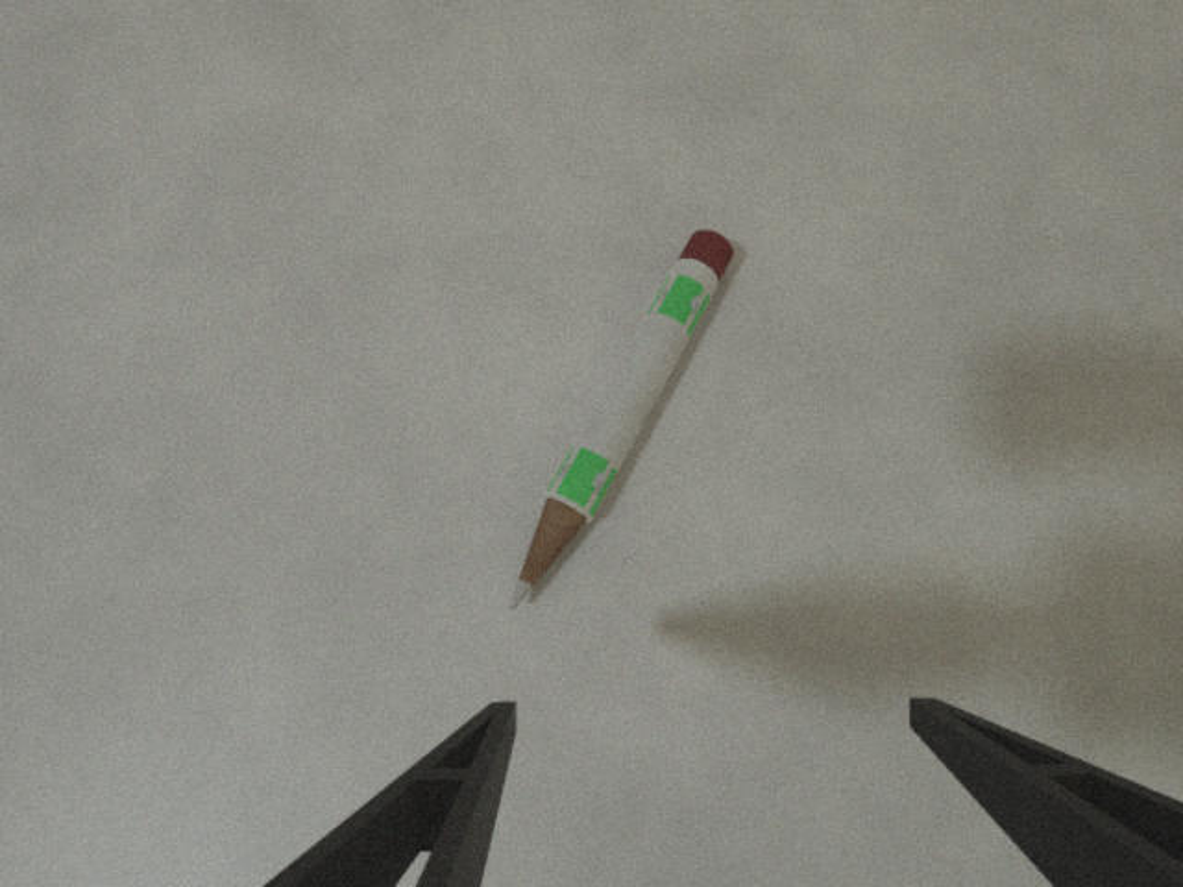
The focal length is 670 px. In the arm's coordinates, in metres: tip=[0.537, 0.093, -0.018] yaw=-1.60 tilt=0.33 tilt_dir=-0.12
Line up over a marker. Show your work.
Marker: pixel (625, 403)
Where the gripper would land: (670, 698)
Error right in the image ≈ -0.010 m
Error up in the image ≈ 0.076 m
Image right, in the arm's axes = (cos(yaw), sin(yaw)) = (cos(-1.60), sin(-1.60)) = (-0.029, -1.000)
Image up, in the arm's axes = (-sin(yaw), cos(yaw)) = (1.000, -0.029)
Move = error right · image right + error up · image up = -0.010 · (-0.029, -1.000) + 0.076 · (1.000, -0.029) = (0.076, 0.008) m
Target = tip + move = (0.537, 0.093) + (0.076, 0.008) = (0.613, 0.101) m
Distance to move = √(0.076² + 0.008²) = 0.076 m
Lined up before moving (within 0.02 m)? 0.076 ≥ 0.02, so no
